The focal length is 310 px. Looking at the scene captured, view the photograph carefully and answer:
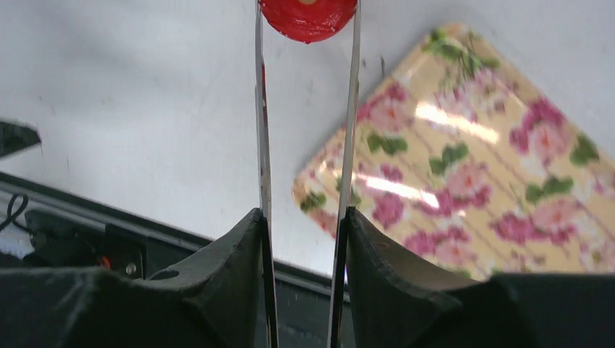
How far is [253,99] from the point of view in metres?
0.310

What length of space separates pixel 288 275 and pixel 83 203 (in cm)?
30.2

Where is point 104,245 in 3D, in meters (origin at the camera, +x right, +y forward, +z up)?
(-0.284, 0.433, -0.096)

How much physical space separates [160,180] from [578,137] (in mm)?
411

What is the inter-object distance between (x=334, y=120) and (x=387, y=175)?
0.237 ft

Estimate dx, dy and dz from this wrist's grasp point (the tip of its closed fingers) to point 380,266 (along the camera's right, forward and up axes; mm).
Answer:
(20, -70, -5)

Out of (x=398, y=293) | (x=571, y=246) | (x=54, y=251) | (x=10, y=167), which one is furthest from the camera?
(x=10, y=167)

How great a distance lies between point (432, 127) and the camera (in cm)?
27.3

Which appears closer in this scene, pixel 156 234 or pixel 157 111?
pixel 157 111

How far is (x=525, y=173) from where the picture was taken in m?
0.266

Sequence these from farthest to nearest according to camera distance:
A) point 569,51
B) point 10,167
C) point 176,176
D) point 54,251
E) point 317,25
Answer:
point 10,167 → point 54,251 → point 176,176 → point 569,51 → point 317,25

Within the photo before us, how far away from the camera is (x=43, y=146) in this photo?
1.332 ft

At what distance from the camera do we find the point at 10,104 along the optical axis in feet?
1.294

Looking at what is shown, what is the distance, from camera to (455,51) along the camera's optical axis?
0.249 m

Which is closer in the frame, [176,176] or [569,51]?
[569,51]

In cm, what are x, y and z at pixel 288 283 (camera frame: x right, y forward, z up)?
(-2.5, 38.8, -13.3)

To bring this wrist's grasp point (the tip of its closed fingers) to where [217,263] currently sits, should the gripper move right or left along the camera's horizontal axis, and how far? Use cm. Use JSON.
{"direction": "left", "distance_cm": 2.2}

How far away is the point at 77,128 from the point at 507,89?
0.463 metres

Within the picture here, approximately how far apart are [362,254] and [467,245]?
0.253 metres

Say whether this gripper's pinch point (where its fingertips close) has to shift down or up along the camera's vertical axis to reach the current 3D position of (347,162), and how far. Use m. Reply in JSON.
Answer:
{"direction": "up", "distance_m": 0.031}

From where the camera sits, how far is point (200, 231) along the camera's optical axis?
1.270ft

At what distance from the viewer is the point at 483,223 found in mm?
290

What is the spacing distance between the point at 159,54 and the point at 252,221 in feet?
0.909

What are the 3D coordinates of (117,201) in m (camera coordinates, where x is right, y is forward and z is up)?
(-0.249, 0.406, -0.032)

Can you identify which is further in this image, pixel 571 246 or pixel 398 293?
pixel 571 246

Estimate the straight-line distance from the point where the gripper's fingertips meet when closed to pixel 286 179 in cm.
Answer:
18.4

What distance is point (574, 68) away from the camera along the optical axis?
236 mm
